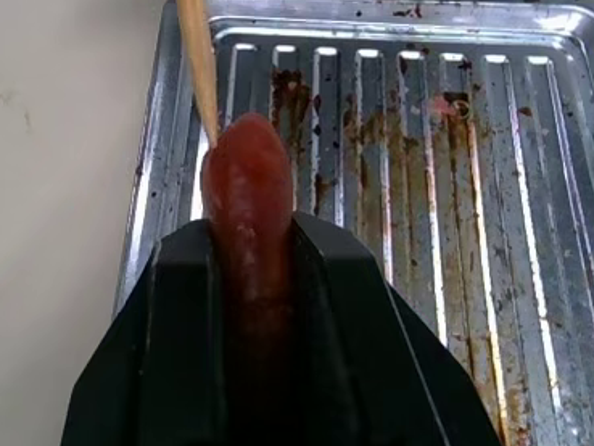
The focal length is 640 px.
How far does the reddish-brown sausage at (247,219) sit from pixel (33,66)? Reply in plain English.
It comes to 14.2 centimetres.

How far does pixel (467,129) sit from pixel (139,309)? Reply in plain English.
It comes to 14.4 centimetres.

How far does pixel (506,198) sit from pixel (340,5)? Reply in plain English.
It comes to 7.8 centimetres.

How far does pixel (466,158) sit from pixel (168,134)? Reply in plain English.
It comes to 8.5 centimetres.

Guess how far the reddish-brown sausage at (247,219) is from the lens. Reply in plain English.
Somewhere near 8.4 centimetres.

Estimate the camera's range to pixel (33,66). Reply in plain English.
Close to 19.2 centimetres.

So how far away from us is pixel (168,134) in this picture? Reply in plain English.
I'd estimate 17.5 centimetres.

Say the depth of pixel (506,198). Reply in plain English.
Close to 18.3 centimetres.

